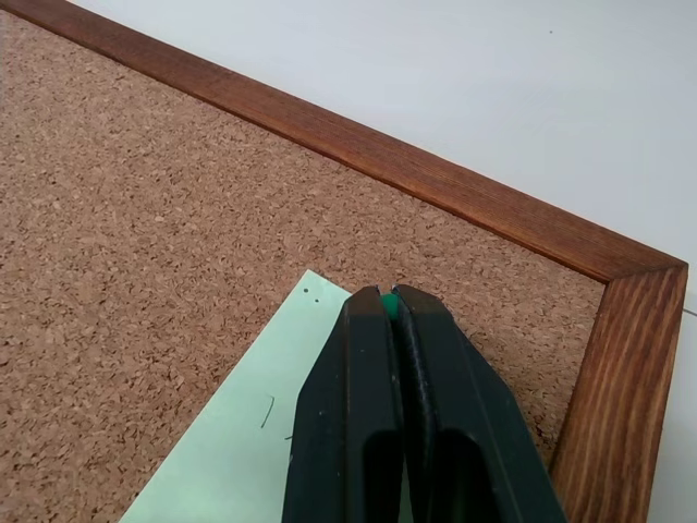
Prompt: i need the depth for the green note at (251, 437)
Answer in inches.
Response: ~3.7 in

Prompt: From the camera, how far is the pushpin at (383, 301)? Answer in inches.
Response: ~3.6 in

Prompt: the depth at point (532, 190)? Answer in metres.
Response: ~0.146 m

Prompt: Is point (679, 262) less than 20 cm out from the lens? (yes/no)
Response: yes

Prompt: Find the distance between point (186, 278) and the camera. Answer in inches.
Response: ~4.5 in

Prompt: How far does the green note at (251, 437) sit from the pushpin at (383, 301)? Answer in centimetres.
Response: ~4.2 cm

